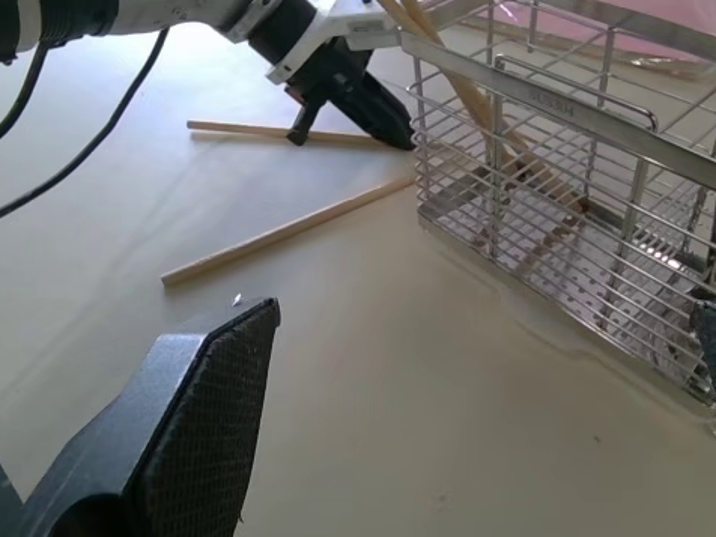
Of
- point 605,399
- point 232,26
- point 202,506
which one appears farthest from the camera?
point 232,26

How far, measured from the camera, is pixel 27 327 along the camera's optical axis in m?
0.380

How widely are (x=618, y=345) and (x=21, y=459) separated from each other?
0.313 metres

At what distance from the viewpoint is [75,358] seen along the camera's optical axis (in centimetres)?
35.7

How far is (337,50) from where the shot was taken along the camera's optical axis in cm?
40.6

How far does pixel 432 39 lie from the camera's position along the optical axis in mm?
302

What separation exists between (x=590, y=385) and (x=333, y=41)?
27.4cm

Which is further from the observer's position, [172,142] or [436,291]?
[172,142]

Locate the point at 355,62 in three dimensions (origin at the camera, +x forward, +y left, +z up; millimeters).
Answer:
(417, 1, 145)

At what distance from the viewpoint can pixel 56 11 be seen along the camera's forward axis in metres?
0.299

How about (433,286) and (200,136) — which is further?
(200,136)

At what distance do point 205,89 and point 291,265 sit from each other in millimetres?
264

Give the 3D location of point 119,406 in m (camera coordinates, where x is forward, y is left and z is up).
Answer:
(0.068, 0.027, -0.016)

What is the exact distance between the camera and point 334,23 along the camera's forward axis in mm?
386

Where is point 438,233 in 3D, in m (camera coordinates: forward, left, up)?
(0.382, -0.052, 0.022)

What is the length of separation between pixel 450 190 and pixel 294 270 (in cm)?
11.7

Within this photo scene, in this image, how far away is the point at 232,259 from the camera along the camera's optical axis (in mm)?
397

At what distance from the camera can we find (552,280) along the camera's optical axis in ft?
1.107

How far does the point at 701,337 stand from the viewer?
96 millimetres

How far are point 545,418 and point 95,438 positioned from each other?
0.830ft

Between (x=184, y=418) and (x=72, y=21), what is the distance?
1.005 feet

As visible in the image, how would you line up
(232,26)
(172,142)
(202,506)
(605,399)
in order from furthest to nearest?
(172,142)
(232,26)
(605,399)
(202,506)
